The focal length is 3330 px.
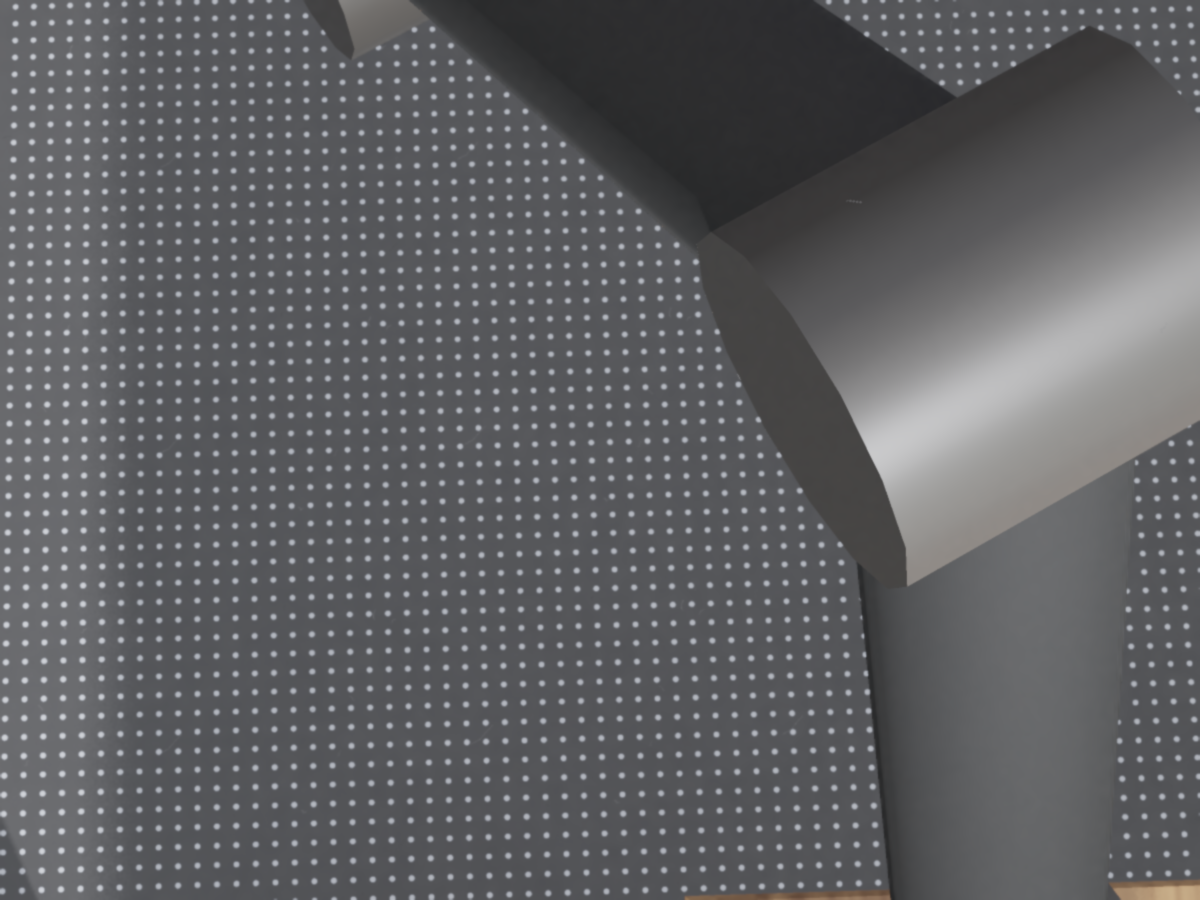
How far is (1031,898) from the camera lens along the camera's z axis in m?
0.660

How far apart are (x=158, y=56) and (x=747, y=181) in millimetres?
1474

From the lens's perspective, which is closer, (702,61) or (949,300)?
(949,300)

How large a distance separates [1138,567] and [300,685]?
0.476m

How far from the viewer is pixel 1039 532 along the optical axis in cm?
51.7

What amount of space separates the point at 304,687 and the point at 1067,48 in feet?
4.581

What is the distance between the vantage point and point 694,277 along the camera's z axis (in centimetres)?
192.4

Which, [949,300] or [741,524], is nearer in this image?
[949,300]

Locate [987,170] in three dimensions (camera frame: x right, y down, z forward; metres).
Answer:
(0.055, -0.040, 0.477)

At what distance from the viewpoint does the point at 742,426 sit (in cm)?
190.1

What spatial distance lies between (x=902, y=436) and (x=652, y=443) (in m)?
1.429

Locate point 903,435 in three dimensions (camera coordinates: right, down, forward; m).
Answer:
(0.043, -0.002, 0.468)

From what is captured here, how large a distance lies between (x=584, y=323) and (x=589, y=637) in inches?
7.27

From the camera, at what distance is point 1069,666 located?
568mm

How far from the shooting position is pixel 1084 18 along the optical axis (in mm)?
1971

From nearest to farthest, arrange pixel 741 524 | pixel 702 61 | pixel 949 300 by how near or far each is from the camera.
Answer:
pixel 949 300
pixel 702 61
pixel 741 524

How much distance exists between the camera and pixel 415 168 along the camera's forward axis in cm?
194.1

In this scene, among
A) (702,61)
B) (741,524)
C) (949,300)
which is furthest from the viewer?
(741,524)

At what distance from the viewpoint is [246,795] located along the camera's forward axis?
6.038 ft

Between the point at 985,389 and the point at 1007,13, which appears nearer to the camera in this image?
the point at 985,389

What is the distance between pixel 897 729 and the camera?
0.607 m

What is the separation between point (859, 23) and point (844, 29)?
1.431 m

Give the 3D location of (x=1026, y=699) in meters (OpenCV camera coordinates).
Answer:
(0.073, 0.043, 0.572)
